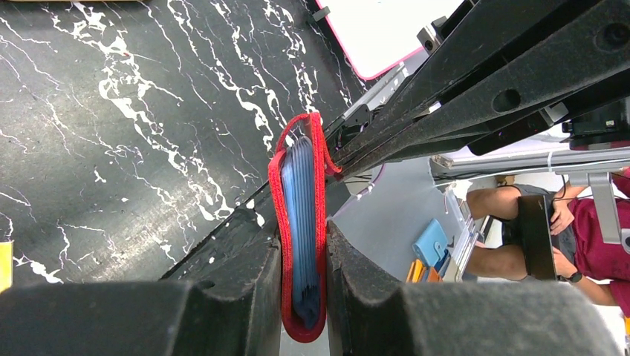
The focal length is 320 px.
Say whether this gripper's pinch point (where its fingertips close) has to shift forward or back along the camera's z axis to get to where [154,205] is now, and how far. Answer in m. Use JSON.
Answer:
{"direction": "forward", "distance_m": 0.228}

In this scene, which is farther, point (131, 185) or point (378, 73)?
point (378, 73)

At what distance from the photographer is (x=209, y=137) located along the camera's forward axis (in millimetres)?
428

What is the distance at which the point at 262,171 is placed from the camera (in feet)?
1.576

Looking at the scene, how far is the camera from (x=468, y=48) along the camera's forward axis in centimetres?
12.2

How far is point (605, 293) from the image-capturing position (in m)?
1.433

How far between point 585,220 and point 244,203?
64.33 inches

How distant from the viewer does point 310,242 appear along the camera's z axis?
113mm

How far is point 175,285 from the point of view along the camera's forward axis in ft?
0.108

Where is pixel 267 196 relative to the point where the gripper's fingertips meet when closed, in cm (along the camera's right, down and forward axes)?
(-6.1, 0.6, 33.5)

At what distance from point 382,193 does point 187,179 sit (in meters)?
0.409

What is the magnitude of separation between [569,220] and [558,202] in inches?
3.76

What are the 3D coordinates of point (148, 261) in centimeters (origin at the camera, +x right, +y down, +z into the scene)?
(-18.6, 9.3, 36.9)

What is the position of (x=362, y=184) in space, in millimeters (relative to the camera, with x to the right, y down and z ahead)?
(103, 6, 628)

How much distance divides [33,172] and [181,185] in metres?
0.143

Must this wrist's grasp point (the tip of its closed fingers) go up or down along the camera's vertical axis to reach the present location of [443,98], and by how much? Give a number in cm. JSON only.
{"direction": "up", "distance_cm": 5.4}

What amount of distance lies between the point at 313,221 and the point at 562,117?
0.415 feet

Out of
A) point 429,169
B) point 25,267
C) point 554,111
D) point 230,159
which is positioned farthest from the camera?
point 429,169

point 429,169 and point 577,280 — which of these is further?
point 577,280

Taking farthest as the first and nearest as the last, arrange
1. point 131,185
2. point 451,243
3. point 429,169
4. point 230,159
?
point 451,243, point 429,169, point 230,159, point 131,185

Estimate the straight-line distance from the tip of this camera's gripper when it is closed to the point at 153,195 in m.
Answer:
0.292

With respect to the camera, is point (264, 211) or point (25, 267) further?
point (264, 211)

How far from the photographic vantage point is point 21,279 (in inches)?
11.64

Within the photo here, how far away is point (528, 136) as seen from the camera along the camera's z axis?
0.151 m

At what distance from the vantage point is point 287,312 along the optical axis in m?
0.113

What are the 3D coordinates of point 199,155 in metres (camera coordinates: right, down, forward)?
(-0.143, -0.034, 0.418)

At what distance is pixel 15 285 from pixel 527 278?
4.987ft
